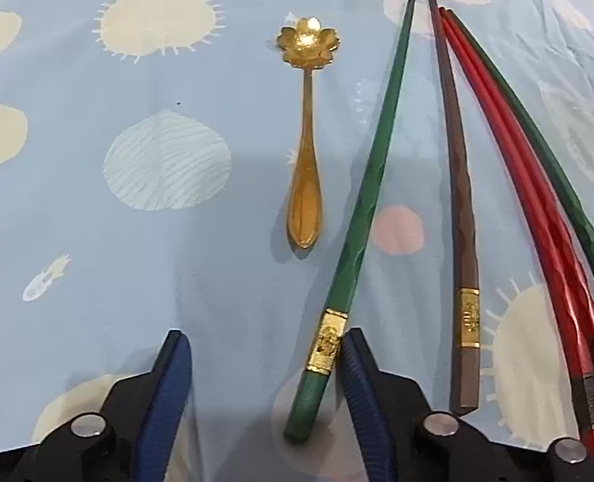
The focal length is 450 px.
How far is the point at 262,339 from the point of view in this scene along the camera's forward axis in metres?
0.13

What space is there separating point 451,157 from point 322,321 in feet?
0.29

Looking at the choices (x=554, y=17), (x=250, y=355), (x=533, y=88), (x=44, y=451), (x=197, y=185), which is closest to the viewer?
(x=44, y=451)

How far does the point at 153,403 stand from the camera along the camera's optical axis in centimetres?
8.6

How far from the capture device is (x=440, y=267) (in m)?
0.15

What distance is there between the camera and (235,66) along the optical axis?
0.615ft

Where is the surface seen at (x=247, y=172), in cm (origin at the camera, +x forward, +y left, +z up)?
(15.8, 1.8, 2.4)

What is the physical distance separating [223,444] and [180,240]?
2.60 inches

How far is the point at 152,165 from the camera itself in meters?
0.15

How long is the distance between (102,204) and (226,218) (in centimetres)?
4.4

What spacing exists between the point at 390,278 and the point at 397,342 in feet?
0.07

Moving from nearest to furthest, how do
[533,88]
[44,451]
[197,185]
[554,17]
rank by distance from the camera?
[44,451], [197,185], [533,88], [554,17]

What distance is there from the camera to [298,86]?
18.4cm

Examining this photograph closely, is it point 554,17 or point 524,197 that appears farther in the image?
point 554,17

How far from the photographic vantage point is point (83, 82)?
0.17m

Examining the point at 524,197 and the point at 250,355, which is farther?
the point at 524,197

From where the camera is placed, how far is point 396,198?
0.16 metres

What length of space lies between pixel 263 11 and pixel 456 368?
19.2 centimetres

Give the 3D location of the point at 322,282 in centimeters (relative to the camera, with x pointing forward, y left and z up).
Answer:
(13.9, -0.8, -1.3)

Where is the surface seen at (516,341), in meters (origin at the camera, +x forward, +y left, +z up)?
(0.135, -0.074, -0.034)

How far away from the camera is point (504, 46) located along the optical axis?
22.2 centimetres

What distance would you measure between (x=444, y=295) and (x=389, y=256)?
2.3 centimetres
